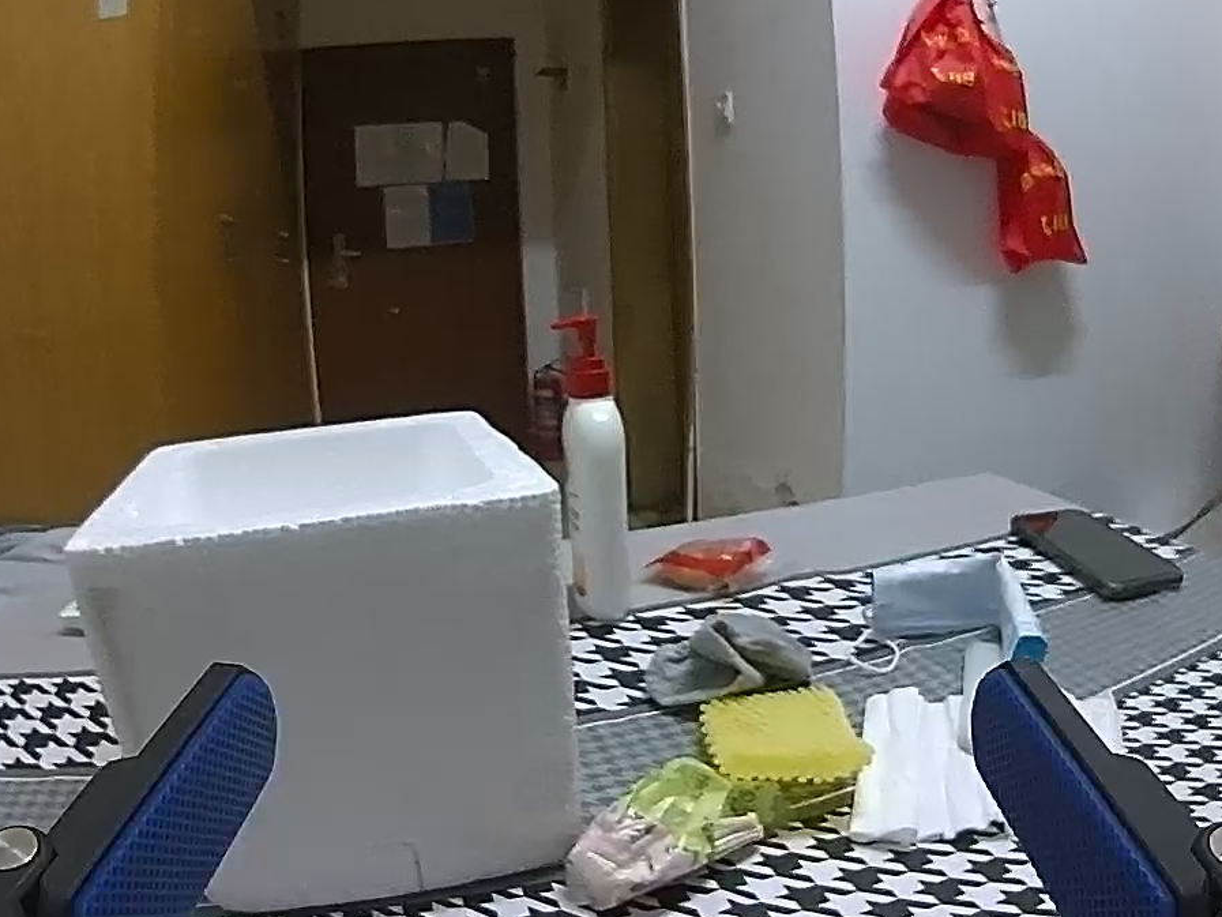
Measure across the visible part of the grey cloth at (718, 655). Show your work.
True size ≈ 8.4 cm
Endpoints: (647, 668), (798, 642)
Apparent size = √((798 − 647)² + (668 − 642)²) = 153 px
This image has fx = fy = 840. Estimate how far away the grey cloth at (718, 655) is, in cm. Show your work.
Depth = focal length × true size ÷ apparent size = 840 × 8.4 ÷ 153 = 46.1 cm
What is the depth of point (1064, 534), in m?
0.598
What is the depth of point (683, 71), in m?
2.206
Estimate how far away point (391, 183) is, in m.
3.760
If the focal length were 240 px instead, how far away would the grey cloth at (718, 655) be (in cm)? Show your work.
Depth = focal length × true size ÷ apparent size = 240 × 8.4 ÷ 153 = 13.2 cm
